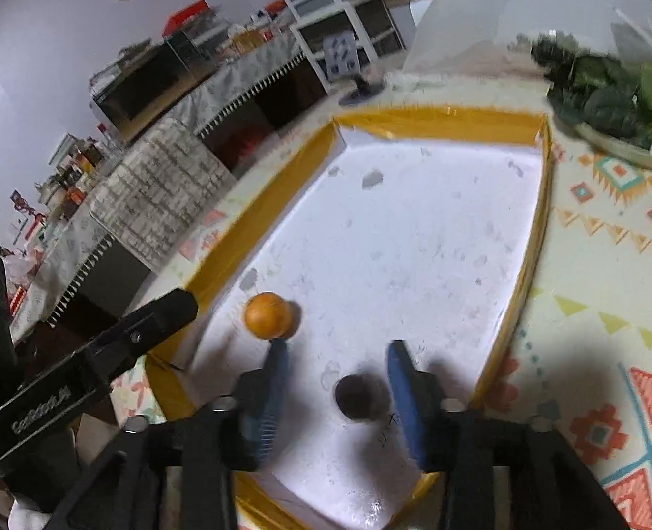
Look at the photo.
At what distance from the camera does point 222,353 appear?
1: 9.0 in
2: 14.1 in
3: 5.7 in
1: 9.0 in
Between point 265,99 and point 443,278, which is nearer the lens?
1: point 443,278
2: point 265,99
1: point 443,278
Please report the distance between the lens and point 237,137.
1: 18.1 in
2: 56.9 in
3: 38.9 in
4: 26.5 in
2: 56.9 in
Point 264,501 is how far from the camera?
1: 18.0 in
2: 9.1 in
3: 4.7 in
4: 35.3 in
3: 4.7 in
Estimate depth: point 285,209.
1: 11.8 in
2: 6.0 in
1: 11.8 in
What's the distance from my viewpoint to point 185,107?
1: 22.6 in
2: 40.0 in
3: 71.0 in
2: 40.0 in
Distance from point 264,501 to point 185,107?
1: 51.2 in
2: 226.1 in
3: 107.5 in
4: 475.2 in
1: 51.2 in
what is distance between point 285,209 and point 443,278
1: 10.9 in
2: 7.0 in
2: 7.0 in
